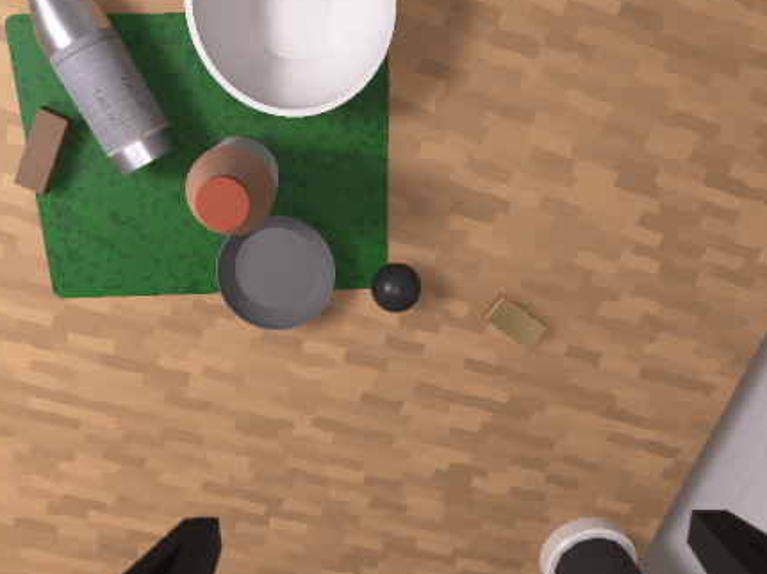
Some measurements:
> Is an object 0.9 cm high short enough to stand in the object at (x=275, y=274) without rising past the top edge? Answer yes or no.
yes
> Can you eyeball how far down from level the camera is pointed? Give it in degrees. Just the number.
72
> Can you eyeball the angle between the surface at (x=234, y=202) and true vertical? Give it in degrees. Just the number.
90
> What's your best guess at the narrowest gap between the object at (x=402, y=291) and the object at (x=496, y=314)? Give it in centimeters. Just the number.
6.3
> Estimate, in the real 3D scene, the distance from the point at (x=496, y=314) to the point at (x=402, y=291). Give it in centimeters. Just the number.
9.3
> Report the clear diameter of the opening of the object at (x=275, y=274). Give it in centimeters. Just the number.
9.0
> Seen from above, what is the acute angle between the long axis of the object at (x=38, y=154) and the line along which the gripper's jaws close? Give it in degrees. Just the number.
61
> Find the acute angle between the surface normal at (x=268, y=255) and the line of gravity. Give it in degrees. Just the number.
0
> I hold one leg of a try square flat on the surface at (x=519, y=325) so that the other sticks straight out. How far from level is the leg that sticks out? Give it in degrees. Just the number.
89
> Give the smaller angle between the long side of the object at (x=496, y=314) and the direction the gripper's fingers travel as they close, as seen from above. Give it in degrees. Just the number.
38
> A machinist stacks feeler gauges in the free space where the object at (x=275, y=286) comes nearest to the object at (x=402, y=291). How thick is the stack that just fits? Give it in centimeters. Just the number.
2.9
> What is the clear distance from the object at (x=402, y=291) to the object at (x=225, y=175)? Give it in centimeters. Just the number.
9.9
